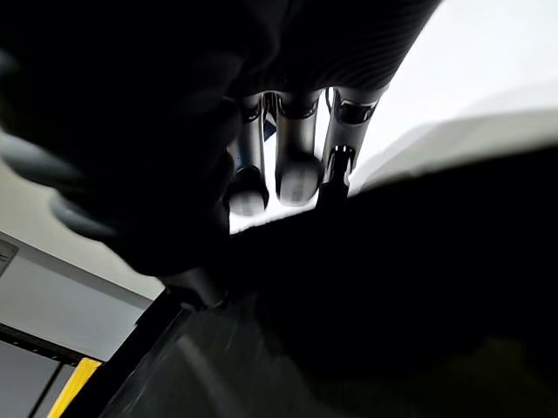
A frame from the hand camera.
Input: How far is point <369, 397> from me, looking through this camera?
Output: approx. 63 millimetres
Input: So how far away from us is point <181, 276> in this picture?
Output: approx. 78 millimetres
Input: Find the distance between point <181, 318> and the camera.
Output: approx. 113 millimetres
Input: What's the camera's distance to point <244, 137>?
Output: approx. 113 millimetres
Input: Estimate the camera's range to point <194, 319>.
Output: approx. 105 millimetres
